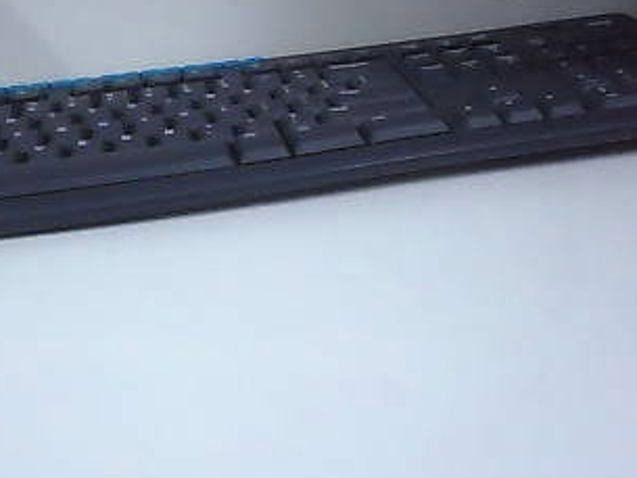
[request] Please compare the surface at x=5, y=264 and the keyboard at x=260, y=122 and say which is nearer to the camera.
[reply] surface at x=5, y=264
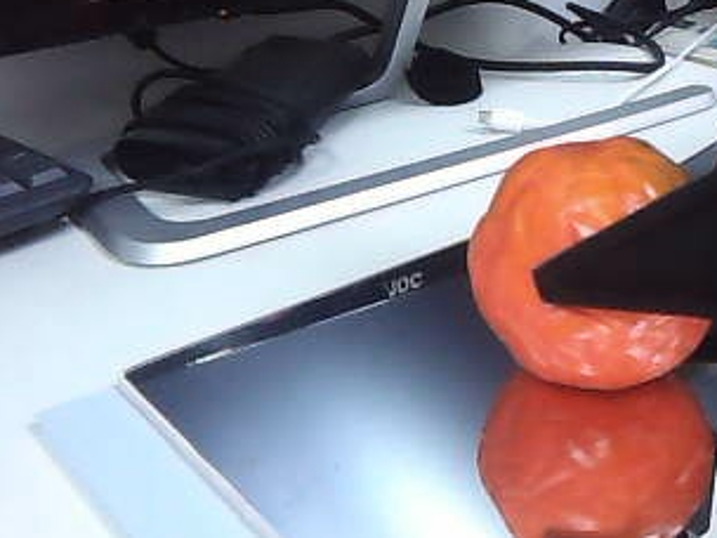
[request] Please compare the surface at x=416, y=510 and the surface at x=395, y=222 and say which is nearer to the camera.
[reply] surface at x=416, y=510
